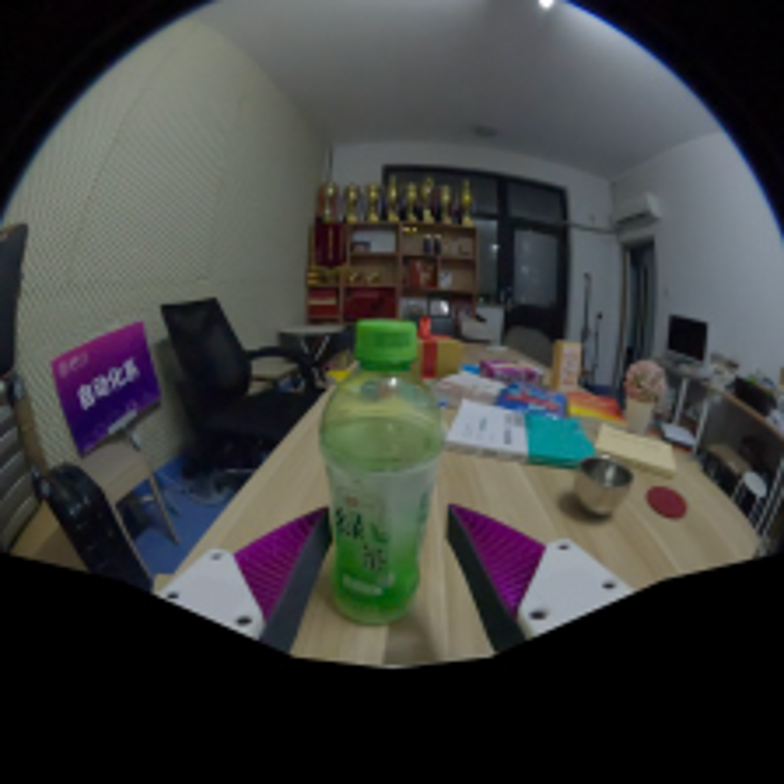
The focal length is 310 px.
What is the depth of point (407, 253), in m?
2.661
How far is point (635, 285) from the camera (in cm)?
245.0
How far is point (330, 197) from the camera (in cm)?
260.0
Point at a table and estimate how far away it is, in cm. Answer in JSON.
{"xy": [264, 491], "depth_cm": 33.9}
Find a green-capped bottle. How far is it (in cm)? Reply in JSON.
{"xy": [383, 481], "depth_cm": 14.1}
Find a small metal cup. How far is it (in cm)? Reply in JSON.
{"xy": [603, 488], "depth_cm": 26.6}
